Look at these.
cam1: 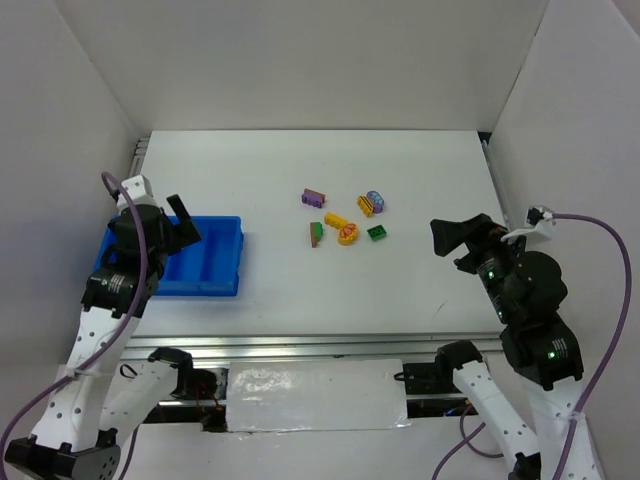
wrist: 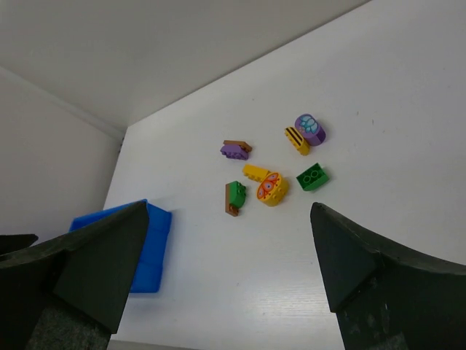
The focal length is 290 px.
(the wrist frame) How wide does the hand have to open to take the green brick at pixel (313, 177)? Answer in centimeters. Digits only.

4.9

